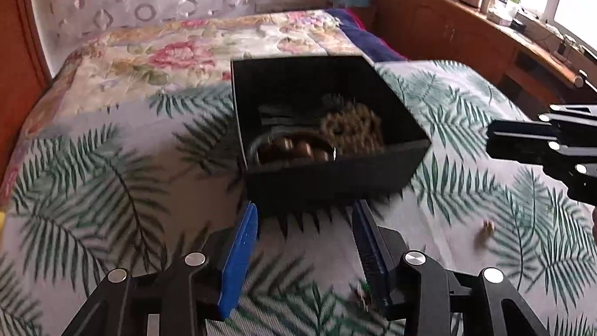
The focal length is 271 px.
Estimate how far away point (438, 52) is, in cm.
137.5
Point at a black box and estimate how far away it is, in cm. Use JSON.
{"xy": [335, 181], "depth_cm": 16.9}
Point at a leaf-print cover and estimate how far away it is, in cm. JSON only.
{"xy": [86, 192], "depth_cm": 17.1}
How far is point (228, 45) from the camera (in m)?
1.008
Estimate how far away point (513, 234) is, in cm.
18.0
